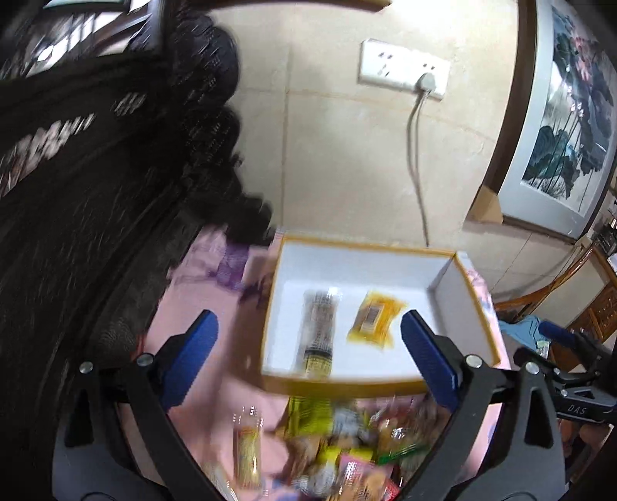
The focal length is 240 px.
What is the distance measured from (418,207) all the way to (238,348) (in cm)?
48.9

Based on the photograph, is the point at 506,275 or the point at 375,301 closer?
the point at 375,301

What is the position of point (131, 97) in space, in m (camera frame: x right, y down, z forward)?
(-0.262, -0.220, 0.226)

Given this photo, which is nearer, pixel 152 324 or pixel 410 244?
pixel 152 324

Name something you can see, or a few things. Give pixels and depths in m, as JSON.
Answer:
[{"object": "long patterned packet", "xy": [318, 332], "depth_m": 0.378}, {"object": "yellow packet", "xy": [374, 320], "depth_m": 0.370}, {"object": "white box", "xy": [472, 312], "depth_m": 0.309}]

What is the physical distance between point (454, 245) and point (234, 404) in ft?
2.12

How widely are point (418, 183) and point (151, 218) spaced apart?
549 mm

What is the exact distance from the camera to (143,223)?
13.14 inches

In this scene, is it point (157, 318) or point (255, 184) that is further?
point (255, 184)

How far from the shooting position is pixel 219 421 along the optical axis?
251 mm

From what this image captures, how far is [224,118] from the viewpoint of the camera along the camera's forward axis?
34.3cm

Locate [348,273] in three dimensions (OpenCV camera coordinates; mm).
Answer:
(75, 50, 431)

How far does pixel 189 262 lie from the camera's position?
46.5cm

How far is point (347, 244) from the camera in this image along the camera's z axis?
1.271 ft

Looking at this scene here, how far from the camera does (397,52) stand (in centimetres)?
29.8

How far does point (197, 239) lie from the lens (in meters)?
0.51

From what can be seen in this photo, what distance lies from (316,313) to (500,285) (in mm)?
777

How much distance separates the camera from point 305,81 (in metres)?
0.36
